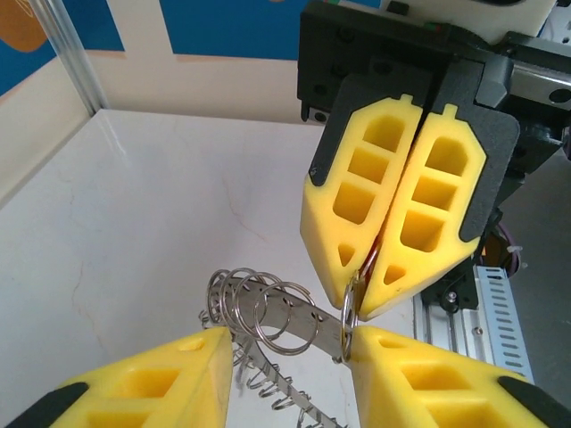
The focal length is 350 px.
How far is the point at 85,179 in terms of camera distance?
666 mm

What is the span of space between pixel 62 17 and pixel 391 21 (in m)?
0.835

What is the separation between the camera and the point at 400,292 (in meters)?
0.099

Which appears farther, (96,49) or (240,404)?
(96,49)

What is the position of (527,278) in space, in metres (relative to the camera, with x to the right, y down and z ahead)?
(0.340, 0.092, 0.488)

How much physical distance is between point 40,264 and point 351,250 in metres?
0.592

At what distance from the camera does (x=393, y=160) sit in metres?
0.105

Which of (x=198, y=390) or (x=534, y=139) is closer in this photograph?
(x=198, y=390)

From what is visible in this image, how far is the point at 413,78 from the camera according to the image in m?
0.113

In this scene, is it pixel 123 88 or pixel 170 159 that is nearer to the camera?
pixel 170 159

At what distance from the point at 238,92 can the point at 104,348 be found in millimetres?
555

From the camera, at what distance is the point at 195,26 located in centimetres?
67.6

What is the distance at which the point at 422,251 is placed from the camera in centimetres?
10.8

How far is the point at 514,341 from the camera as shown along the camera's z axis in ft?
1.405

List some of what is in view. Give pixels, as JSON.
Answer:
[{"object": "flat grey metal keyring", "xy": [299, 324]}]

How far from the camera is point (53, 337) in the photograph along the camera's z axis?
1.495ft

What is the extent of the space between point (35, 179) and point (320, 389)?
2.126 feet

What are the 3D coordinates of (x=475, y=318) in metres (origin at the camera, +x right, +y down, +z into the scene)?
(0.244, 0.136, 0.449)
